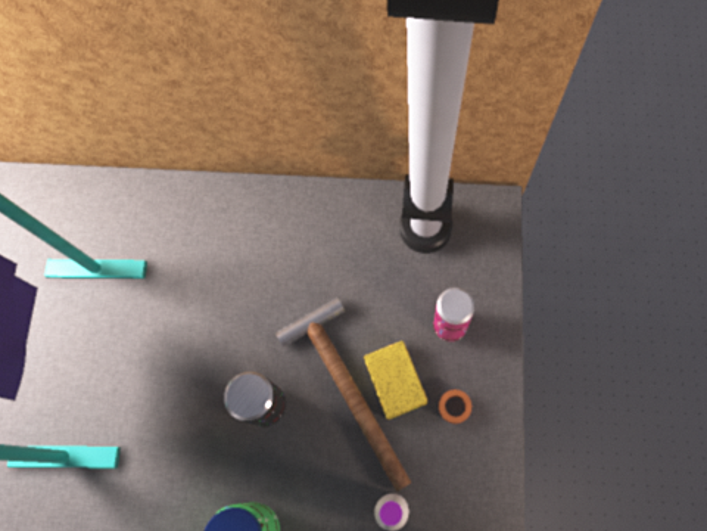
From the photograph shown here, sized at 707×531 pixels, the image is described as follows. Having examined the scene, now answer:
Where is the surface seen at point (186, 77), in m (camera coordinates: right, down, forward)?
(-0.224, -0.253, 0.924)

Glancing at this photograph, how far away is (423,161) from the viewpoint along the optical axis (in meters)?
0.763

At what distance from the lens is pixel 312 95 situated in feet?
3.077

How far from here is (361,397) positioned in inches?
40.87

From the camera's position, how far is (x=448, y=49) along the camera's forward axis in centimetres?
49.7

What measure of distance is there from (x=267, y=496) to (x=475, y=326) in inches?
15.83

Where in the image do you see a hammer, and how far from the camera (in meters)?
(345, 384), 1.040 meters

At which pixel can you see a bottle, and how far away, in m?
[391, 512], 0.891 m

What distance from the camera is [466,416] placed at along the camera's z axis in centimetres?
101.8

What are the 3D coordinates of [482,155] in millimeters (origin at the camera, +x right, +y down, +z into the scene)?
(206, -176, 1066)

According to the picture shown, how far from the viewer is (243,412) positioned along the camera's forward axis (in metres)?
0.943

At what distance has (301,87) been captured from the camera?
92.2 cm

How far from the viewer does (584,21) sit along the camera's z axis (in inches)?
28.88
